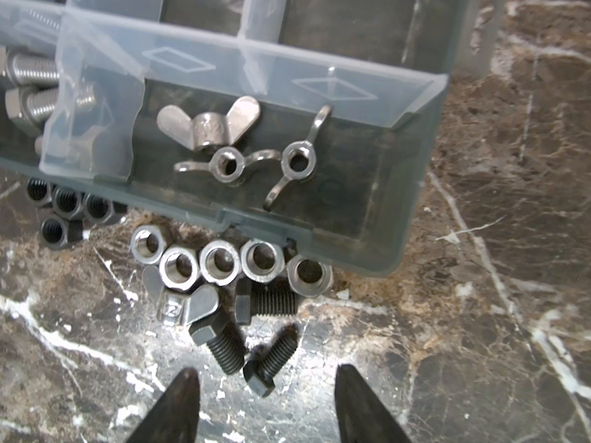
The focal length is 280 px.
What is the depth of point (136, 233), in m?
0.16
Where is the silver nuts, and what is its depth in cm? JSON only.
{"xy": [220, 279], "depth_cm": 15.3}
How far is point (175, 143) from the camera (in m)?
0.17
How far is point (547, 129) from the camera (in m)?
0.14
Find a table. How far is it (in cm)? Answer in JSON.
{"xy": [512, 364], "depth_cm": 14.2}
